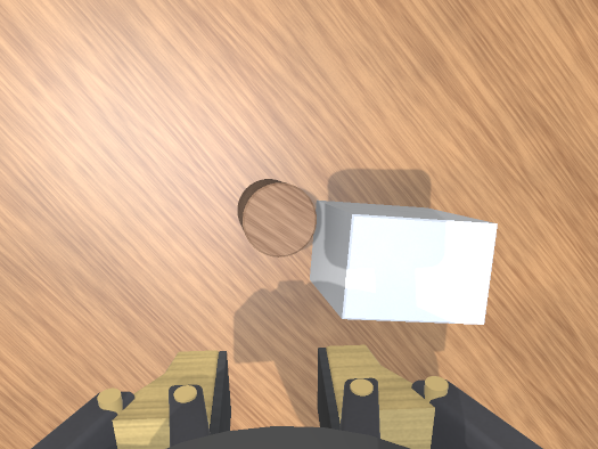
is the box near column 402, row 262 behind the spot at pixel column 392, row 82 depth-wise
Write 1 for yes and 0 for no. 0
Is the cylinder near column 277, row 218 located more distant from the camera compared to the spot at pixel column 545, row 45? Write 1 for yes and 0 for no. 0
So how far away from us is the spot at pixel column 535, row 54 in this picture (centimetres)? 29.8 centimetres
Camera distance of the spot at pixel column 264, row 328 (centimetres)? 29.1 centimetres
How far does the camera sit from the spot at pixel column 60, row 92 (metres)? 0.259 metres
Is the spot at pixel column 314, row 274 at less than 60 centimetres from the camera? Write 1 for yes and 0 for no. 1
